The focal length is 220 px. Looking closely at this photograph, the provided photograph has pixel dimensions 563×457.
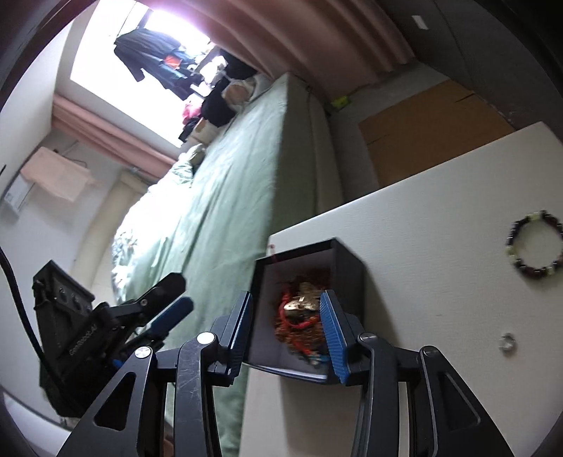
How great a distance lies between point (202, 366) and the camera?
62 mm

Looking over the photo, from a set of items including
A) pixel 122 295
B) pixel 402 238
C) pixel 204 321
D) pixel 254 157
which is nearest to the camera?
pixel 402 238

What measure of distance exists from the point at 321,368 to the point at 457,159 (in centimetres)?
25.2

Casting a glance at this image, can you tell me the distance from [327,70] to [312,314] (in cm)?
145.4

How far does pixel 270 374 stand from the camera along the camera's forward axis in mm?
217

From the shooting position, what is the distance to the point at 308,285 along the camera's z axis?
21.2 centimetres

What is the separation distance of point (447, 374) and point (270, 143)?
627 mm

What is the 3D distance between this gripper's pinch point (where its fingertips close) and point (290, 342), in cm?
7.8

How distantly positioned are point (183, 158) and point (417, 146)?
5.101 feet

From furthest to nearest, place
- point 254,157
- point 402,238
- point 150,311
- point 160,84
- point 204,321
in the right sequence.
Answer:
point 160,84 → point 254,157 → point 204,321 → point 402,238 → point 150,311

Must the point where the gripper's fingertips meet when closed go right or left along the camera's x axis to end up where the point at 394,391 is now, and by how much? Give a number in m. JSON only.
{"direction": "right", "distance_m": 0.032}

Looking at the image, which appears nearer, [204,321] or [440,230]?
[440,230]

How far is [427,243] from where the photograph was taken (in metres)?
0.163

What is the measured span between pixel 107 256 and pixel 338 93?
2.450m

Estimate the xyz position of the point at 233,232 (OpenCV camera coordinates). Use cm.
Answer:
(-11.1, -2.1, 45.7)

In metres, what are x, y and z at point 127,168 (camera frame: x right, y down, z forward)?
(-1.711, -0.802, 1.810)

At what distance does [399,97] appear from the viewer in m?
0.872

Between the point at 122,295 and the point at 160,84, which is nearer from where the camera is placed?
the point at 122,295

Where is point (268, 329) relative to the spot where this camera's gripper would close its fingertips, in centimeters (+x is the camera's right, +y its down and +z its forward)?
(-1.9, 5.6, 8.8)

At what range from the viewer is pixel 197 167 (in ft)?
4.723

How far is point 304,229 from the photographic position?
29.0 cm

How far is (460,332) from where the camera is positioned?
0.111m

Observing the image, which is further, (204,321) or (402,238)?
(204,321)

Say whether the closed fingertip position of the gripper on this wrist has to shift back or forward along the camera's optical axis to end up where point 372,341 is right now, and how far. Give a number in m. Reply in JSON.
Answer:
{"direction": "back", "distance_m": 0.055}

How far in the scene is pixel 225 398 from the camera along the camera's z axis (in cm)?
24.6

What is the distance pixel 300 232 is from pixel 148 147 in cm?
206.7

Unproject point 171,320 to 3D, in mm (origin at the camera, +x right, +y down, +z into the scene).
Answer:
(-113, 78, 184)
